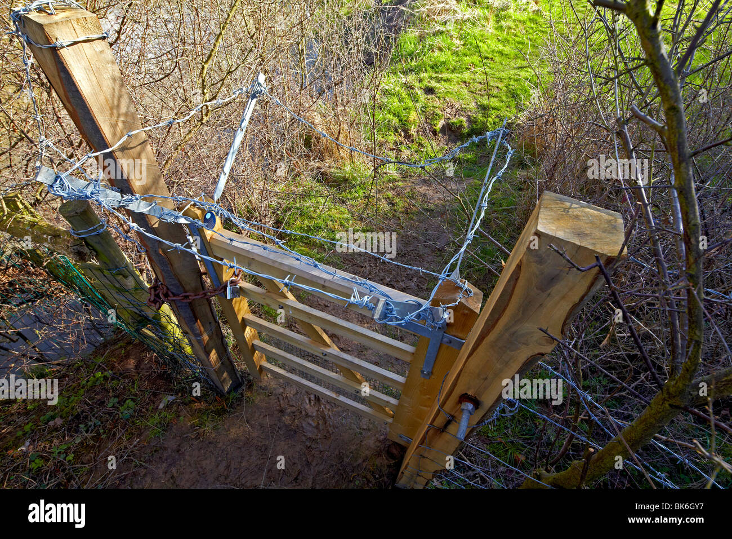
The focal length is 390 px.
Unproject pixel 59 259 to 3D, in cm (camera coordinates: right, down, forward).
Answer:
(-226, -7, 288)

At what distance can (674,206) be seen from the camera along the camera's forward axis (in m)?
1.04

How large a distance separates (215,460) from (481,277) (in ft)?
9.79

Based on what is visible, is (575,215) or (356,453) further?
(356,453)

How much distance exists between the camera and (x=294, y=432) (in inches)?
122

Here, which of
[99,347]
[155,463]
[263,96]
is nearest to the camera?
[155,463]

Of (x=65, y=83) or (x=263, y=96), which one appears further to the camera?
(x=263, y=96)

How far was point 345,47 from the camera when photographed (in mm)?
4980

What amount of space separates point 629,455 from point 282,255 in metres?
1.59

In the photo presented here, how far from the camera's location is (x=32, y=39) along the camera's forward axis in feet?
4.94

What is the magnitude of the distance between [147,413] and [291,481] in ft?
4.25

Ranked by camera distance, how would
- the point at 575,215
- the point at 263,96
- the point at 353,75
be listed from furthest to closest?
the point at 353,75
the point at 263,96
the point at 575,215

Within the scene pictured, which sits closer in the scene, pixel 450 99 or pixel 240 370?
pixel 240 370

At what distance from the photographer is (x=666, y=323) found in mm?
2889

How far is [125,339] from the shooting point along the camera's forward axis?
3.51 m

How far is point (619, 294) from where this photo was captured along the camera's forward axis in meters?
1.35

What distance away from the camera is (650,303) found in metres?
3.29

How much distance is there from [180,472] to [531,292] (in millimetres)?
2905

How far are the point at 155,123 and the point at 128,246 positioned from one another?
120 centimetres

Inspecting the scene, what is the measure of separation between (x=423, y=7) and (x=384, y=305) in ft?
27.5

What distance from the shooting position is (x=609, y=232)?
39.9 inches

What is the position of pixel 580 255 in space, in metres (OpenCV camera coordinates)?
(0.53, -0.03, 0.96)

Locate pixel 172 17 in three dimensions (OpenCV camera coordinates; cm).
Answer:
(-176, -229, 354)
